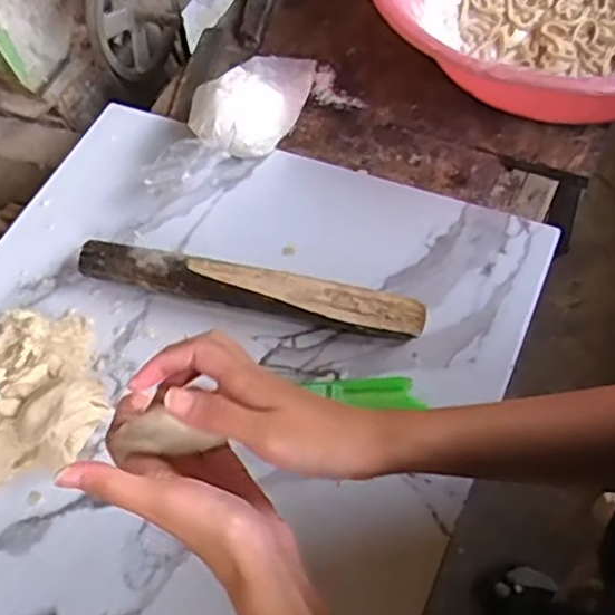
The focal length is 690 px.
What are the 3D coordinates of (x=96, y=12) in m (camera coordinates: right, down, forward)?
(-0.294, -0.414, 0.959)

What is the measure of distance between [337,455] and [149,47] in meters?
0.927

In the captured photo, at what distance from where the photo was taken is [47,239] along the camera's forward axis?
2.233 feet

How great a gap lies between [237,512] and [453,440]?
116 millimetres

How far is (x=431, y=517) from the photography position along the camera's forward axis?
495 millimetres

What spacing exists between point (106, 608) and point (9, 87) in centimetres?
80.2

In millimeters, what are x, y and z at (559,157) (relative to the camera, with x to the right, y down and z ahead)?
(241, -143, 628)

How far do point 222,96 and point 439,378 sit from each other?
0.328 metres

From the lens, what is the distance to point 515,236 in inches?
23.07

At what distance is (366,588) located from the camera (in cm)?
48.5

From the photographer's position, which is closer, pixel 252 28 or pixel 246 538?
pixel 246 538

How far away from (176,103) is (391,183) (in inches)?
10.54

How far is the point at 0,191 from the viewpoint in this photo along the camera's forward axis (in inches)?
46.00

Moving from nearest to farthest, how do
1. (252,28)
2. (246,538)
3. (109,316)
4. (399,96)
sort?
(246,538) → (109,316) → (399,96) → (252,28)

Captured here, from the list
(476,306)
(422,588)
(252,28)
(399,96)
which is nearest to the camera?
(422,588)

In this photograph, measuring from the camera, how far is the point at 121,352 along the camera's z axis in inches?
23.88

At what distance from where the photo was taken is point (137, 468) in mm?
379

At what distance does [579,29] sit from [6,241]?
61.5 cm

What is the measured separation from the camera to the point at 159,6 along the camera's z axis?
3.597 ft

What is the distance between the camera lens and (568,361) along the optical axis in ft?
5.033

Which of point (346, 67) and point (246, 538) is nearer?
point (246, 538)

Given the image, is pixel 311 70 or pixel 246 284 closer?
pixel 246 284

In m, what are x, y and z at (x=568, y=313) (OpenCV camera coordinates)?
(0.579, 0.012, 1.481)
